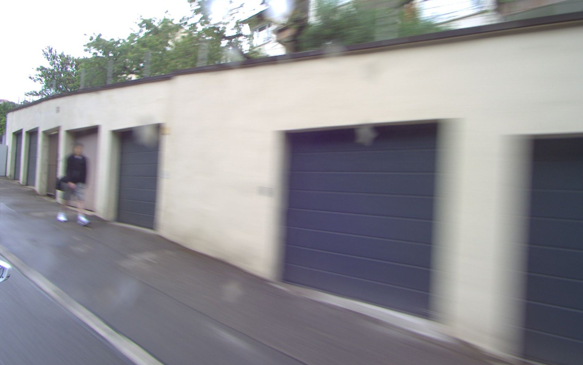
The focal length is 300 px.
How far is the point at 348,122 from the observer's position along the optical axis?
13.1 ft

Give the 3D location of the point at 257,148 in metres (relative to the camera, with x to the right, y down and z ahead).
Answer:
(-0.56, -0.65, 4.77)

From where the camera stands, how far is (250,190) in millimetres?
4847

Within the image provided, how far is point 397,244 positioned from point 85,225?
6743 mm

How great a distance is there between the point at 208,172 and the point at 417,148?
3508mm

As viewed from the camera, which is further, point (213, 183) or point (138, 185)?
point (138, 185)

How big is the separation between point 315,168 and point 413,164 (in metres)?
1.39

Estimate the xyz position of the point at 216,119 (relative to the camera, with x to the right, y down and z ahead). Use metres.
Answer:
(-1.33, -1.20, 5.26)

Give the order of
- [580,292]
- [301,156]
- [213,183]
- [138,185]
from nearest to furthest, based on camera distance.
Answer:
[580,292], [301,156], [213,183], [138,185]

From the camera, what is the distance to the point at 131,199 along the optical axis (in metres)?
7.36

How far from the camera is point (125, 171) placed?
772 cm

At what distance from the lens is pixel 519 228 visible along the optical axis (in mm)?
3181

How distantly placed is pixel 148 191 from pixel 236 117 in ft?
10.7

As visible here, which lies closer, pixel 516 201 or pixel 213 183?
pixel 516 201

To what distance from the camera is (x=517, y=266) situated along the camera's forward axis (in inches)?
125

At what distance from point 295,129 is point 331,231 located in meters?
1.53

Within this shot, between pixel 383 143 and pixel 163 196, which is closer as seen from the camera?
pixel 383 143

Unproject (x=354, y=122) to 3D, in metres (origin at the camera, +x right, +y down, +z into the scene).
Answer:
(0.81, -0.86, 3.95)

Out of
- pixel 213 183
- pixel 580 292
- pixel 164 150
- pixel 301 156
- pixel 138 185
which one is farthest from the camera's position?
pixel 138 185

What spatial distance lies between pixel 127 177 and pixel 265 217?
16.0 ft

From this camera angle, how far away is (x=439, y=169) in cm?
354

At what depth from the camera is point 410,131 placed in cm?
369

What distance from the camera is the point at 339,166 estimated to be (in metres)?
4.19
